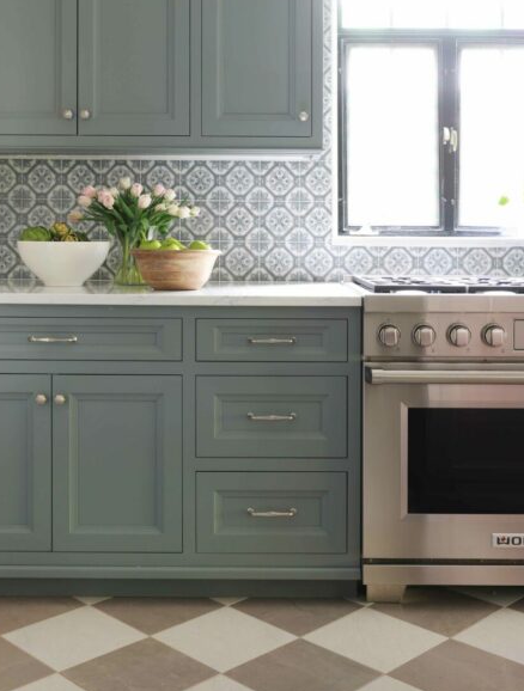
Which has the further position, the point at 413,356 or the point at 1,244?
the point at 1,244

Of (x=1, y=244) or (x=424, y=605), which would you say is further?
(x=1, y=244)

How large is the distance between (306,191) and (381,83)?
20.3 inches

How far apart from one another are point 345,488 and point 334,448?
0.12 m

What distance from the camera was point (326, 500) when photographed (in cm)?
283

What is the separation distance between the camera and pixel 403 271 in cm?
351

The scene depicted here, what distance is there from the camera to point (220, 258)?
3497 millimetres

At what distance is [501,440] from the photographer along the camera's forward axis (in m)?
2.77

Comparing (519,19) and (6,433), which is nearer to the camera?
(6,433)

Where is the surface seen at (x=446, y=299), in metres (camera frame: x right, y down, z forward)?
(0.53, -0.13, 2.73)

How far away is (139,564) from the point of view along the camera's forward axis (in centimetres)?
284

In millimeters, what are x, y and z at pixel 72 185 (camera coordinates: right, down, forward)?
(-683, -575, 3485)

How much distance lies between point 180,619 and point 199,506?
0.33 meters

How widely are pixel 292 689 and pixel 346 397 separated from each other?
90cm

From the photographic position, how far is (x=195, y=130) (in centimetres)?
310

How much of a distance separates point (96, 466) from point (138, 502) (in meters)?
0.16

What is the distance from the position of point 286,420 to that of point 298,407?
0.05 meters

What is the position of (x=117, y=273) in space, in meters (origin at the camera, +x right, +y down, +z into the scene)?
(-0.48, -0.24, 3.18)

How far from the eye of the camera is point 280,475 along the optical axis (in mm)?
2823

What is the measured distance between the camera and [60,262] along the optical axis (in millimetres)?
3017

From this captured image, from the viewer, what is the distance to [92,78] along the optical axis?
10.2 feet
